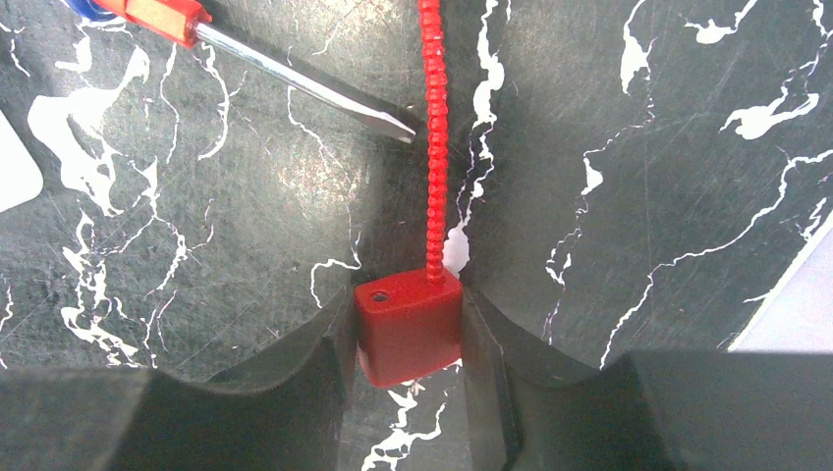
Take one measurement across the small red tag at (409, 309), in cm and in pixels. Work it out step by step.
Actual span ≈ 3.5 cm
Opposite edges: (407, 272), (415, 378)
Apparent span = √((415 - 407)² + (378 - 272)²) = 106 px
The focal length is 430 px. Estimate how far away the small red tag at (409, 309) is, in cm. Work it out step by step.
Distance = focal length · actual span / apparent span = 430 · 3.5 / 106 = 14.2 cm
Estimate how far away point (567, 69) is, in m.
0.117
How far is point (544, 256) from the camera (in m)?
0.144
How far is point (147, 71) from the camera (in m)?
0.123
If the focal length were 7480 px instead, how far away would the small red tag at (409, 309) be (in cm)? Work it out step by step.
Distance = focal length · actual span / apparent span = 7480 · 3.5 / 106 = 247.0 cm
